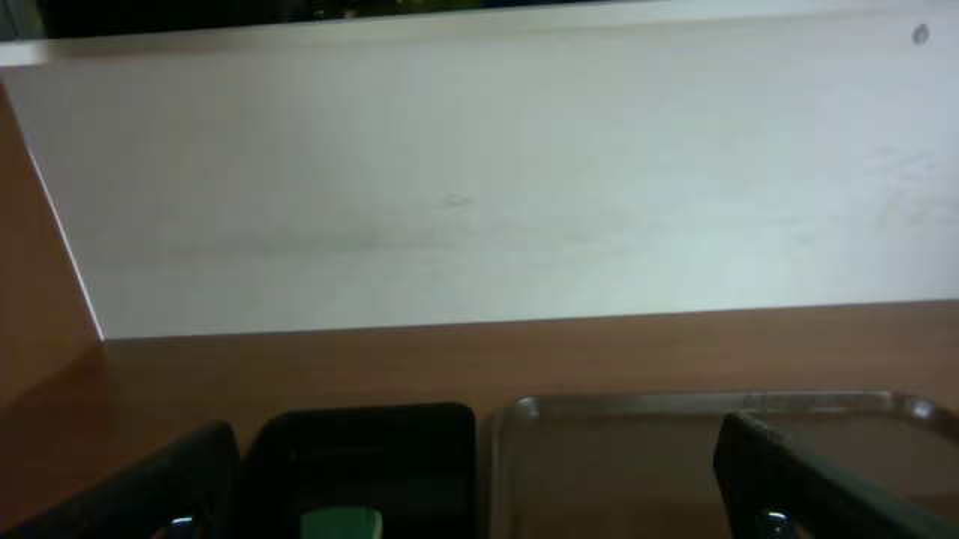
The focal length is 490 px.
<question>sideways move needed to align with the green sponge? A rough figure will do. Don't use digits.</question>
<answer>Left ten centimetres</answer>
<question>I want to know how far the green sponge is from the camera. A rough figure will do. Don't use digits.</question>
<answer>Thirty-four centimetres</answer>
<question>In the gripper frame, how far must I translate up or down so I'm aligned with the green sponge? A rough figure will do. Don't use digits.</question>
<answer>Down twenty-three centimetres</answer>
